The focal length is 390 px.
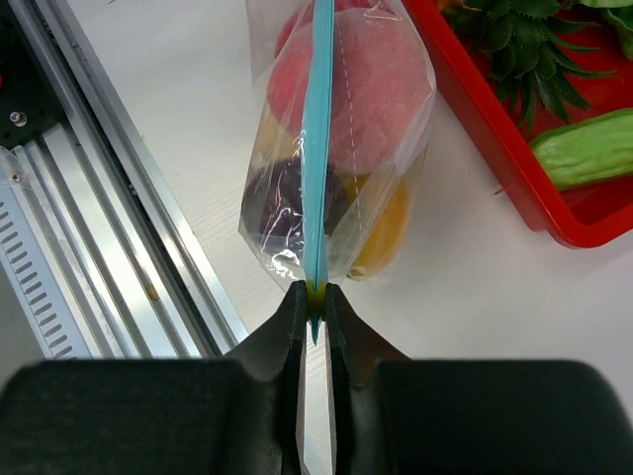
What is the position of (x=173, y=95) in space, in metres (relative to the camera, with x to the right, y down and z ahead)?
(-0.136, -0.135, 0.355)

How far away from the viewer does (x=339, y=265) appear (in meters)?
0.163

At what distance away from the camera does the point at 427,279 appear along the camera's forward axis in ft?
1.040

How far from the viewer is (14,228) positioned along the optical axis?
0.360 m

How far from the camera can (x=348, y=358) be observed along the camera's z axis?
7.8cm

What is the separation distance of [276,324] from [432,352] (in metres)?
0.243

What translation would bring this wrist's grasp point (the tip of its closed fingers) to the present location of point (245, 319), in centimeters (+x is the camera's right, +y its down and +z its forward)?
(-6.2, 4.7, 18.3)

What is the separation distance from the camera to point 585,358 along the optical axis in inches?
11.79

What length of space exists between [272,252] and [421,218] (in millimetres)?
179

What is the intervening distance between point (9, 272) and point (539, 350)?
470mm

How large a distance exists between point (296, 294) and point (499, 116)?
0.642 feet

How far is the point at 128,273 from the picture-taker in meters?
0.345

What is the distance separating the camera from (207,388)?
3.6 centimetres

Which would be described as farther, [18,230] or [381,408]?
[18,230]

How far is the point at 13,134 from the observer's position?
35.8cm

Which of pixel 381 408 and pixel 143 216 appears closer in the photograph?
pixel 381 408

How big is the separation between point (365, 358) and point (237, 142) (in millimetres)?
300

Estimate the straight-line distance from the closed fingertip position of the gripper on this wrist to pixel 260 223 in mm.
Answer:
48

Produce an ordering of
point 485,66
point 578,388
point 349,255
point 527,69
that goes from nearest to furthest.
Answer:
point 578,388 < point 349,255 < point 527,69 < point 485,66

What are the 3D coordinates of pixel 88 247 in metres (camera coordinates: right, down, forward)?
(-0.212, 0.006, 0.352)

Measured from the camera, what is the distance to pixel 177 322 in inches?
13.27

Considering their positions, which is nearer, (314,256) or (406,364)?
(406,364)

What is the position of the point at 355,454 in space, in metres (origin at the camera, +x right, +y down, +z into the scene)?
(0.006, 0.035, 0.062)

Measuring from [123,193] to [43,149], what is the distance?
0.096 metres

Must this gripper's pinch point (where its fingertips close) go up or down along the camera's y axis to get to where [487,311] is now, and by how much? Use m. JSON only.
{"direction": "down", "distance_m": 0.037}

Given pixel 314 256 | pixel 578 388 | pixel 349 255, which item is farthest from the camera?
pixel 349 255

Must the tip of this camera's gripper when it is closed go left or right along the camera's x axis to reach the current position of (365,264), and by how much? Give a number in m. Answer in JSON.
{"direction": "right", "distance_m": 0.026}
